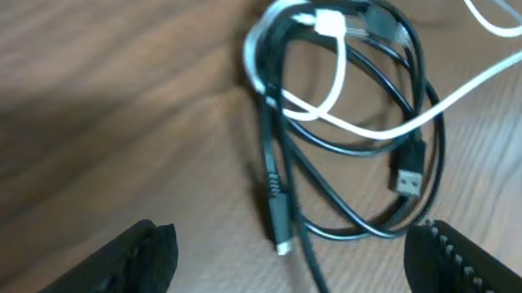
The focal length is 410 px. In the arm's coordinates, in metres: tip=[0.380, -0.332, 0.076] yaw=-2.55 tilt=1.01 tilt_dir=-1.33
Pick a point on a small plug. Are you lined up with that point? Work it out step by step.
Small plug: at (409, 181)
Going straight down, the gripper lands at: (189, 267)
Error right in the picture ~ 0.113 m
Error up in the picture ~ 0.048 m
Picture right, in the arm's axes = (cos(yaw), sin(yaw)) = (cos(-2.55), sin(-2.55)) = (-0.830, -0.558)
Picture up, in the arm's axes = (-sin(yaw), cos(yaw)) = (0.558, -0.830)
Move = error right * picture right + error up * picture up = 0.113 * (-0.830, -0.558) + 0.048 * (0.558, -0.830) = (-0.067, -0.103) m
New position = tip + move = (0.380, -0.332) + (-0.067, -0.103) = (0.313, -0.435) m
Length of the move = sqrt((-0.067)**2 + (-0.103)**2) = 0.123 m
Lined up (within 0.02 m)? 0.123 >= 0.02, so no
